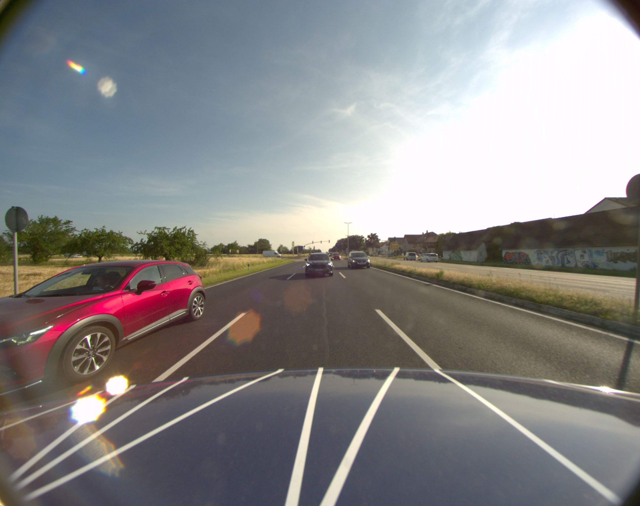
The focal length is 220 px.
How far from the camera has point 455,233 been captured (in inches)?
2138

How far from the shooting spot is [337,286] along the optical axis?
1094 cm

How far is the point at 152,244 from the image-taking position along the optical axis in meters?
27.7

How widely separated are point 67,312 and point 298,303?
539 centimetres

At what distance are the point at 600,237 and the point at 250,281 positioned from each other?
35.5m

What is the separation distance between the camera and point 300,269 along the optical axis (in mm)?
23131

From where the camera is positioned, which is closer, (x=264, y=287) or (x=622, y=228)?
(x=264, y=287)

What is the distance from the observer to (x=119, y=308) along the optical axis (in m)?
3.43

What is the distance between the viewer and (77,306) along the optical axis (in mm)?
3268

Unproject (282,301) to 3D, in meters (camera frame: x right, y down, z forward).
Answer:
(-1.39, 1.63, 7.98)

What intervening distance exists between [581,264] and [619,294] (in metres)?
24.8

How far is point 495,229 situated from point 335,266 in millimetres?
34570

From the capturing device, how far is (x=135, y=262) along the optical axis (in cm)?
3496

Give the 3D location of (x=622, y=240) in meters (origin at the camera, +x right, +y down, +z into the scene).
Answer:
(29.14, -1.42, 21.75)

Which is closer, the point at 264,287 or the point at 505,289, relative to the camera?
the point at 505,289

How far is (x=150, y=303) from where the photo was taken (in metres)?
4.01

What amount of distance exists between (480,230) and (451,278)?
4433 cm

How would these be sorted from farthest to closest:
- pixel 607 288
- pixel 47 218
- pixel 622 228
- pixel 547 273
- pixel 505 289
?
pixel 47 218 > pixel 622 228 > pixel 547 273 > pixel 607 288 > pixel 505 289

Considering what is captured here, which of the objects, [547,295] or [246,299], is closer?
[547,295]

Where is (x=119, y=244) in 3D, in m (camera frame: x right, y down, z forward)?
(-27.46, -1.52, 30.57)

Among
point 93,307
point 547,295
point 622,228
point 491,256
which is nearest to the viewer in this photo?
point 93,307

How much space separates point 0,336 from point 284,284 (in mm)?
10147

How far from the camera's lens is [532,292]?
6.45 metres
